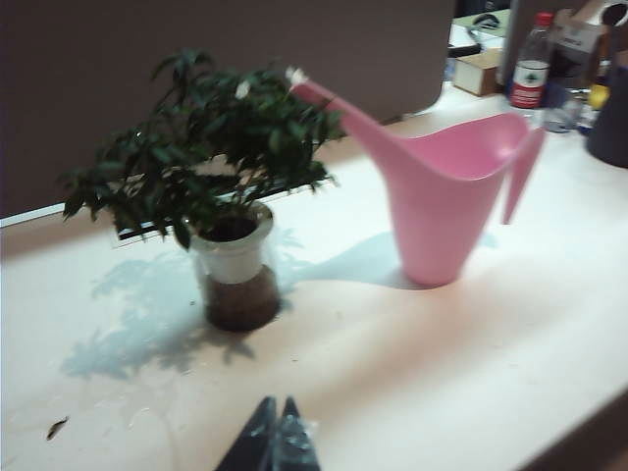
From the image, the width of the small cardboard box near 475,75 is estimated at 11.7 centimeters.
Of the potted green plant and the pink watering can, the pink watering can is less tall.
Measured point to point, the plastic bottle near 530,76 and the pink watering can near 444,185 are 70.3 centimeters apart.
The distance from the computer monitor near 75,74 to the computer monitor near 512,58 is 101.1 centimeters.
